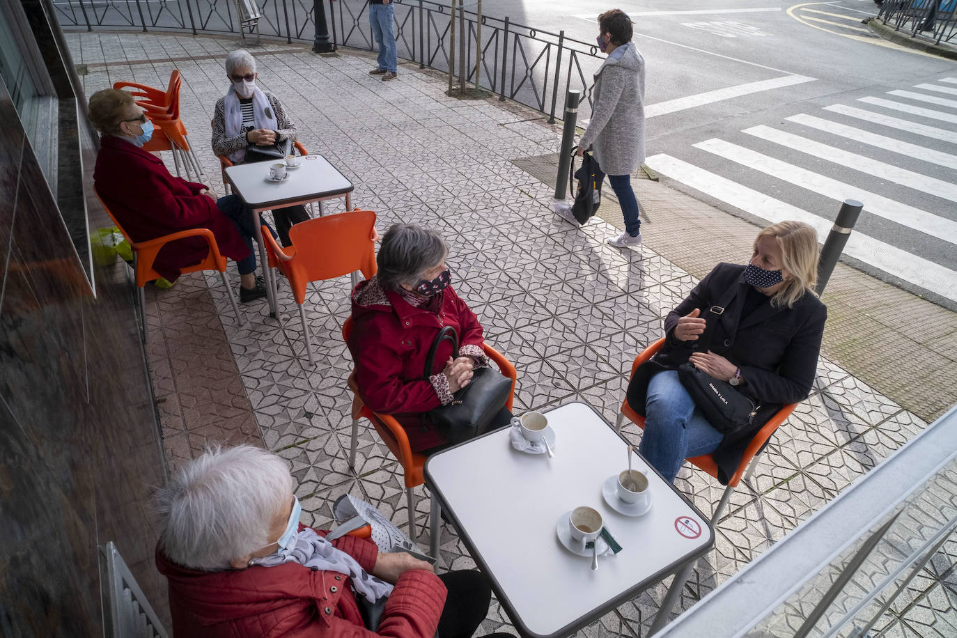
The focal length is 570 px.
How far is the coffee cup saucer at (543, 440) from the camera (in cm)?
207.6
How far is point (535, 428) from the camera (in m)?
2.070
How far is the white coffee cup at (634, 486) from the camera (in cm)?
187.8
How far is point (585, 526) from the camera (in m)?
1.741
